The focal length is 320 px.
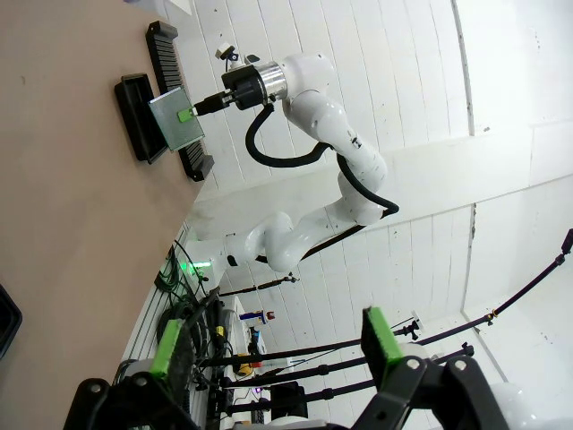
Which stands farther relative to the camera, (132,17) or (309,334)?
(309,334)

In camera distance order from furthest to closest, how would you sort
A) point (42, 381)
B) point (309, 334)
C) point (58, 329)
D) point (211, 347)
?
point (309, 334) → point (211, 347) → point (58, 329) → point (42, 381)

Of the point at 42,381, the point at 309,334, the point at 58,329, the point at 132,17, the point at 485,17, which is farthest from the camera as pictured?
the point at 309,334

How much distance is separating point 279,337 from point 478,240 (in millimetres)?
2025

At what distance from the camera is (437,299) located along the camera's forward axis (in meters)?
2.79

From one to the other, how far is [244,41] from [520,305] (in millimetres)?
3434

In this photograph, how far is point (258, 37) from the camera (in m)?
1.77

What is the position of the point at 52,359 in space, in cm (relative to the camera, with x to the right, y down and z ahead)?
(-26.0, 15.7, 26.8)

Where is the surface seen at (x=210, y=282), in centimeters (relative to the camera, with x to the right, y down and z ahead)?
(-27.2, 23.4, 115.1)

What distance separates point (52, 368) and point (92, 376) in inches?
2.88

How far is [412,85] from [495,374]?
2492mm

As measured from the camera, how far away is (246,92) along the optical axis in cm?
62.5

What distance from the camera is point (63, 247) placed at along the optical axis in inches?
13.44

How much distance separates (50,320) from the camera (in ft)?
0.94

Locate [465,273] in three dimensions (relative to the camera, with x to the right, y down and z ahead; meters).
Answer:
(1.681, 0.510, 2.651)

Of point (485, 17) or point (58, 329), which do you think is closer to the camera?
point (58, 329)

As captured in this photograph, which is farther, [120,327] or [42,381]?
[120,327]

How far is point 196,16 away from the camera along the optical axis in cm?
168.4

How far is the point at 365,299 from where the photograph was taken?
272.4 centimetres

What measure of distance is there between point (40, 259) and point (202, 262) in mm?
799

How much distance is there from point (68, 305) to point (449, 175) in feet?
7.97

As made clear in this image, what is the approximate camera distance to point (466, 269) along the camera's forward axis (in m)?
2.62

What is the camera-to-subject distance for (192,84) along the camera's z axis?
74.38 inches
